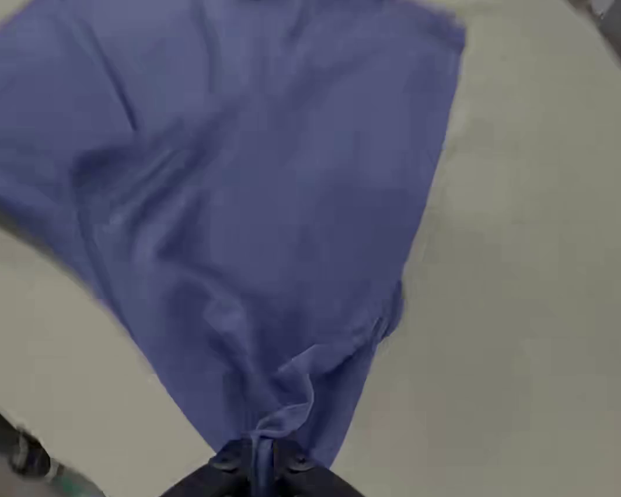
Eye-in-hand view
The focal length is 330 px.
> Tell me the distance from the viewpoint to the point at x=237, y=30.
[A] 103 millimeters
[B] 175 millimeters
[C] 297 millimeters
[B] 175 millimeters
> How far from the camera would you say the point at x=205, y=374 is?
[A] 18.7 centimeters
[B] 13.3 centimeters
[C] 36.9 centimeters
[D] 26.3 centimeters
[B] 13.3 centimeters
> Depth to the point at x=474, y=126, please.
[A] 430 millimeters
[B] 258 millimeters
[B] 258 millimeters
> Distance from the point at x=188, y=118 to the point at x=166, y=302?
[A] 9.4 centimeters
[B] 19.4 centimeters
[A] 9.4 centimeters
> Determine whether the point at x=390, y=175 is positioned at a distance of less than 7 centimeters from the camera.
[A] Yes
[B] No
[B] No
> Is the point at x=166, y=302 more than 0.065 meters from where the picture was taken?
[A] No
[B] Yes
[B] Yes
